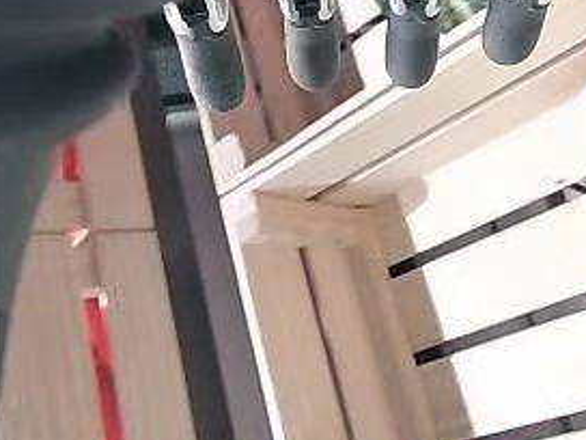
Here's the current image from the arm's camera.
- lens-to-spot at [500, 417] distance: 53cm.
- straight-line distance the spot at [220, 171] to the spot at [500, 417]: 30cm.
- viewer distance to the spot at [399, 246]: 61cm.
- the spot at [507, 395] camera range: 53cm.
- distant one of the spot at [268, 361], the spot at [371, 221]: The spot at [371, 221].
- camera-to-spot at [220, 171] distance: 56cm.
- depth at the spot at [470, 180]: 57cm.
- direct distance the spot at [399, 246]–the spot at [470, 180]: 9cm.
